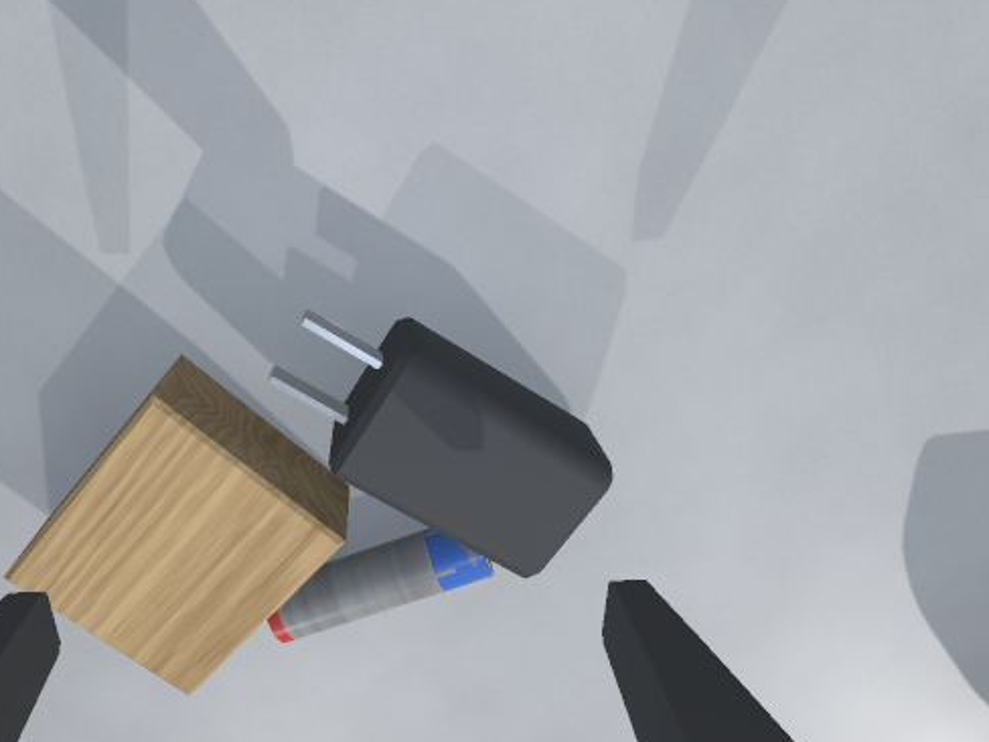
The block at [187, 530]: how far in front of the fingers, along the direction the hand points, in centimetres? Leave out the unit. 2.1
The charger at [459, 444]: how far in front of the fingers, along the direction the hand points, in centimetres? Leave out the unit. 2.0
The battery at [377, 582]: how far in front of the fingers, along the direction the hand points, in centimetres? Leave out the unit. 3.2
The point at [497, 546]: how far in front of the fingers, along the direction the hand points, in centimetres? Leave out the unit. 1.9
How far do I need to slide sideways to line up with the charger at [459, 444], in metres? right: 0.023
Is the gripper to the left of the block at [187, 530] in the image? no
